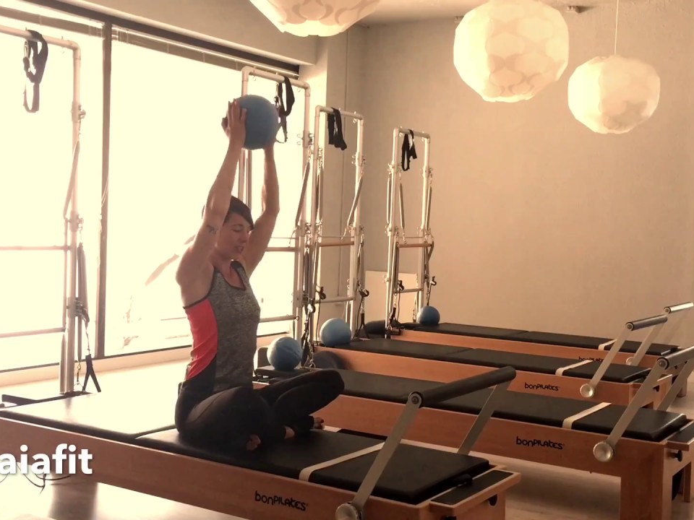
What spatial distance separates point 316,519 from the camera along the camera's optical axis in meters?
2.55

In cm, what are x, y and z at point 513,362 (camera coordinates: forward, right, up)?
(484, 92, -56)

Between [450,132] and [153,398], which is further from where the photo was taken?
[450,132]

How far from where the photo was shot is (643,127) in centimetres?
698

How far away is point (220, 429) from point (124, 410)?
0.74m

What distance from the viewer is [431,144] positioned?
7.97m

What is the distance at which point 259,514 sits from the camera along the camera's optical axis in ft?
8.78

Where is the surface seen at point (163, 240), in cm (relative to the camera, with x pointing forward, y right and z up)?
(668, -140, 15)

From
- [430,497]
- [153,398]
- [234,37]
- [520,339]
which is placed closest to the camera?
[430,497]

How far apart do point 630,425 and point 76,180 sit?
2542mm

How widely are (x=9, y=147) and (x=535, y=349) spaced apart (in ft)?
11.8

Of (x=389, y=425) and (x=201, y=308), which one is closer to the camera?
(x=201, y=308)

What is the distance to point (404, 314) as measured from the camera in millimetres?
7939

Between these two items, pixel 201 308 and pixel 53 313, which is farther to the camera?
pixel 53 313

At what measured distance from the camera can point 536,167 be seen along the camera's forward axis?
24.4 feet

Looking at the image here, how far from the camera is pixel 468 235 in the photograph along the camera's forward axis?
7726 mm

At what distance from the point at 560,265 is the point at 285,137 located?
3584mm

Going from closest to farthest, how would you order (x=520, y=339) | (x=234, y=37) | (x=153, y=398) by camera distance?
(x=153, y=398) < (x=520, y=339) < (x=234, y=37)

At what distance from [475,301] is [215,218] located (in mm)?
5284

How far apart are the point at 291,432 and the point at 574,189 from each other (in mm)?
4935

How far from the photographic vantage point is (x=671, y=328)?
22.3ft

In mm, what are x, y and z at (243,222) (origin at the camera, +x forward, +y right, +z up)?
(2796, -329, 119)

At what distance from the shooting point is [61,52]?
5.84 m
